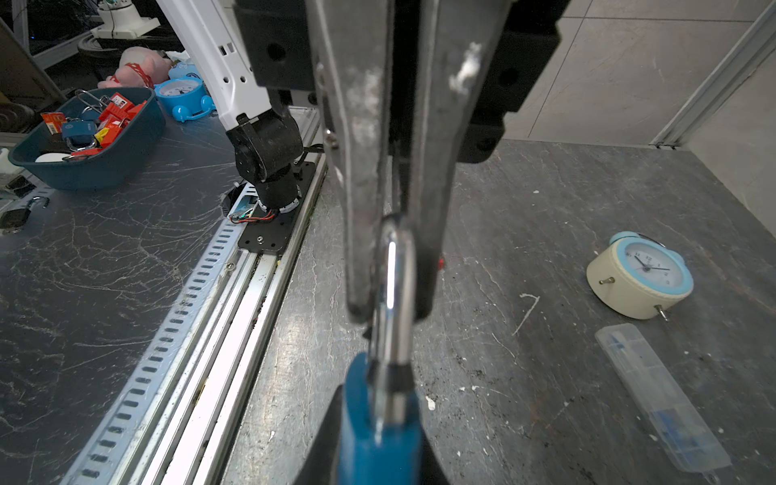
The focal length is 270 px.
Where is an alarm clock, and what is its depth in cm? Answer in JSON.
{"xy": [639, 278], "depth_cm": 30.9}
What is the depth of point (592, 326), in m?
0.334
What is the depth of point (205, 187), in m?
0.489
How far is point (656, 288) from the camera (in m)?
0.303
